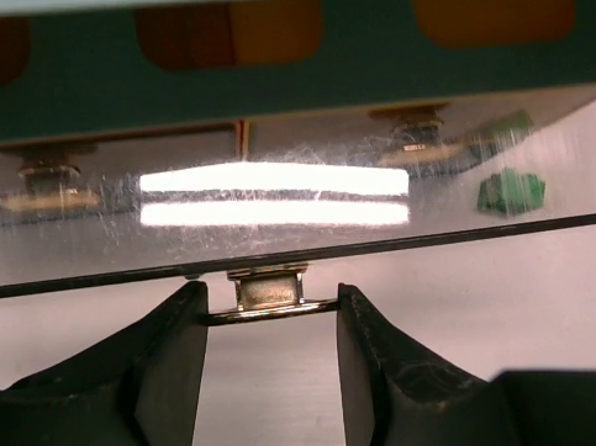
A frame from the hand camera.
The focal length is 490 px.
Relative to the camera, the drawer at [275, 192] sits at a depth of 0.338 m.
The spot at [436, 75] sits 0.194 m from the camera.
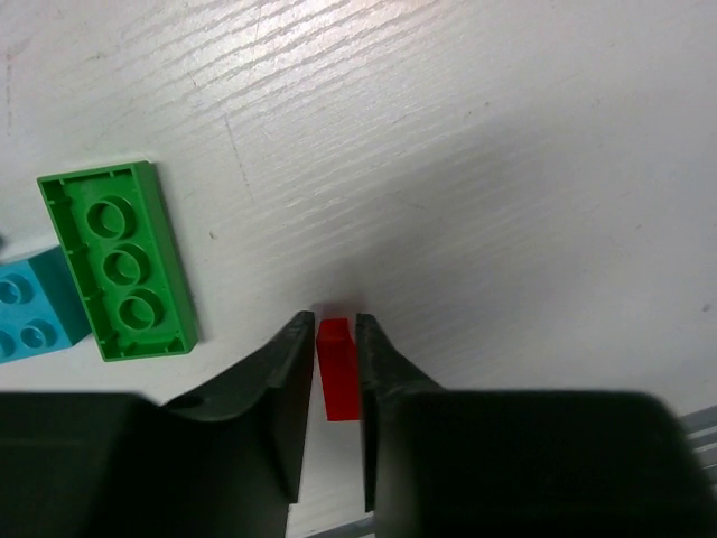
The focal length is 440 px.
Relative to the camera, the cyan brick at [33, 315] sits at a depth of 0.141 m.
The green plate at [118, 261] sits 0.145 m from the camera.
